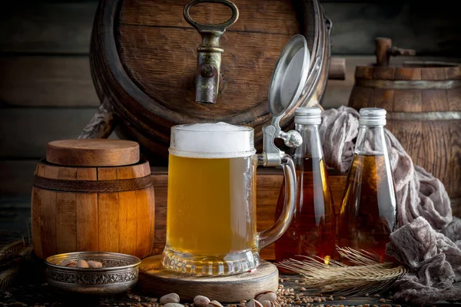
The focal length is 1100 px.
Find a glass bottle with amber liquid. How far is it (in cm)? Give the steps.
Position in the image: (308, 198)
Edge pixels: (290, 272), (311, 107)
Span in the image = √((311 − 290)² + (272 − 107)²) = 166 px
Physical span ≈ 18.2 cm
Depth = focal length × physical span / span in the image = 1100 × 18.2 / 166 = 120.6 cm
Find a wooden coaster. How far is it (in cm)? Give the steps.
Position in the image: (206, 285)
Edge pixels: (138, 279), (276, 285)
Span in the image = √((276 − 138)² + (285 − 279)²) = 138 px
Physical span ≈ 13.9 cm
Depth = focal length × physical span / span in the image = 1100 × 13.9 / 138 = 110.8 cm
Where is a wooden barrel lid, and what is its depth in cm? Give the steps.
Position in the image: (93, 153)
Edge pixels: (46, 152), (138, 153)
Span in the image = √((138 − 46)² + (153 − 152)²) = 92 px
Physical span ≈ 9.6 cm
Depth = focal length × physical span / span in the image = 1100 × 9.6 / 92 = 114.8 cm
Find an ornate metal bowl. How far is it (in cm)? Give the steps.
Position in the image: (93, 278)
Edge pixels: (45, 273), (137, 272)
Span in the image = √((137 − 45)² + (273 − 272)²) = 92 px
Physical span ≈ 9.0 cm
Depth = focal length × physical span / span in the image = 1100 × 9.0 / 92 = 107.6 cm
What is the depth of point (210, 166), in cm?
108.9
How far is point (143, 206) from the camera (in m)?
1.17
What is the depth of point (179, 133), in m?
1.10
